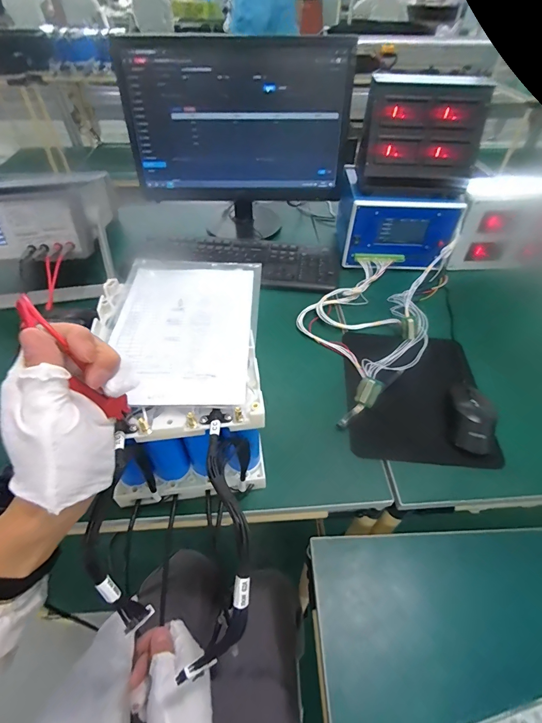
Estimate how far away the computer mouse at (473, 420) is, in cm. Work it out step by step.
Endpoints: (472, 386), (475, 455)
True span: about 9.7 cm
Apparent span = sqrt((475 - 472)^2 + (455 - 386)^2) = 69 px
Focal length: about 360 px
Depth = focal length * true span / apparent span = 360 * 9.7 / 69 = 50.6 cm
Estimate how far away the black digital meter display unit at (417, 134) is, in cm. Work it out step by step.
Endpoints: (362, 132), (483, 132)
True span: about 21.0 cm
Apparent span = 483 - 362 = 121 px
Depth = focal length * true span / apparent span = 360 * 21.0 / 121 = 62.5 cm
